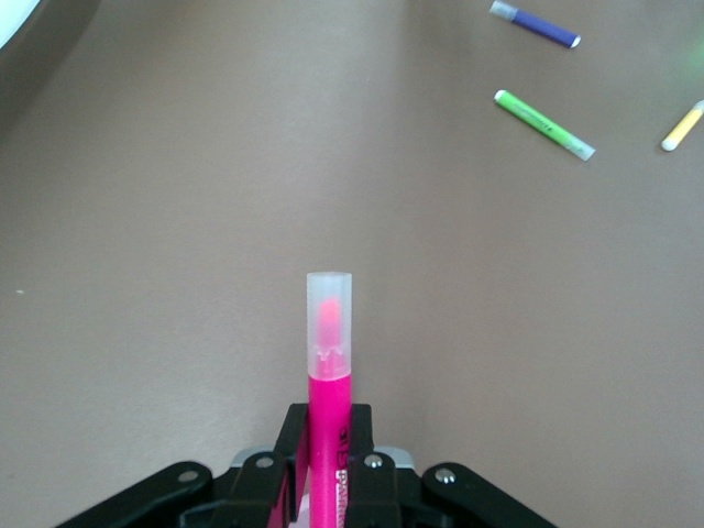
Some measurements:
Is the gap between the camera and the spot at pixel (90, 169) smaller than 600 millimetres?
Yes.
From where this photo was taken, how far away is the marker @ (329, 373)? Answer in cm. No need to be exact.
Roughly 15 centimetres.
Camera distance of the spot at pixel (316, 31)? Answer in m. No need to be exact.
0.51 metres.
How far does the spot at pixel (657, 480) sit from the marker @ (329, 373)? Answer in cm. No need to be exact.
Best guess: 34 centimetres.
